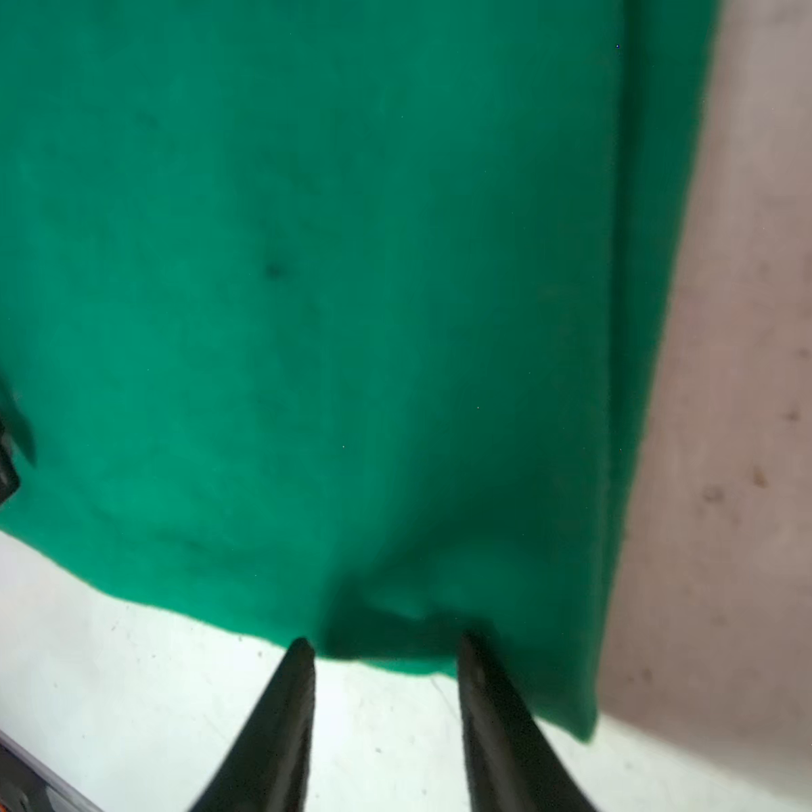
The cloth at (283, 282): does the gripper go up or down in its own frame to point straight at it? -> To aim directly at the cloth at (283, 282), the end effector must shift, in its own frame, up.
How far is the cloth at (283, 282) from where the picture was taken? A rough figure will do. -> 75 mm from the camera.
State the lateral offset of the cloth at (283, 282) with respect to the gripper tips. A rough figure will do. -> 16 mm to the left to line up with the cloth at (283, 282).
